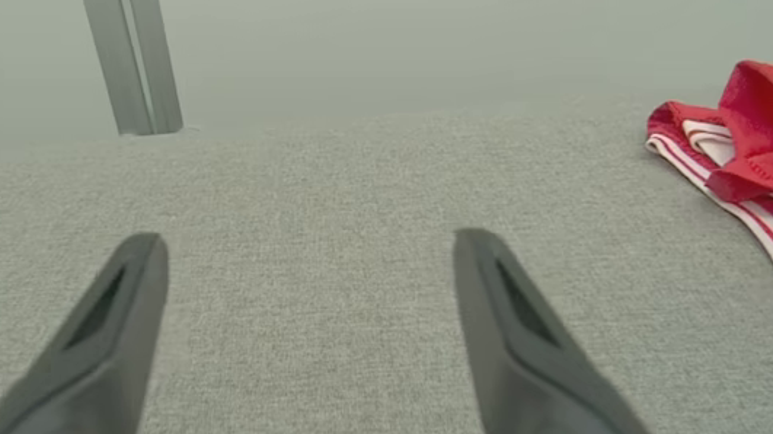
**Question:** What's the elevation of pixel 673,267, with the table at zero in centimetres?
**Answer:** It's 0.0cm up.

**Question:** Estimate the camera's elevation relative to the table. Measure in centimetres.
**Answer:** It's 20.4cm up.

